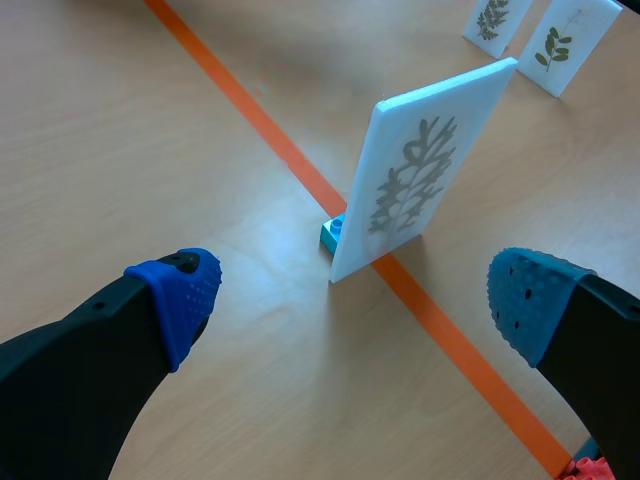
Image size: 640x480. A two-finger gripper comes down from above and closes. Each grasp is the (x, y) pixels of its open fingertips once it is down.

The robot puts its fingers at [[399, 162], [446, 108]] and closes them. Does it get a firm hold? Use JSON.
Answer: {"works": false, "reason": "finger_hits_object"}

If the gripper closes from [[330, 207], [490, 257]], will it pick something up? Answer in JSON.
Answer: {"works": false, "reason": "misses"}

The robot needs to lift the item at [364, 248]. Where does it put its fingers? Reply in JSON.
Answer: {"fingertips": [[359, 115], [494, 153]]}

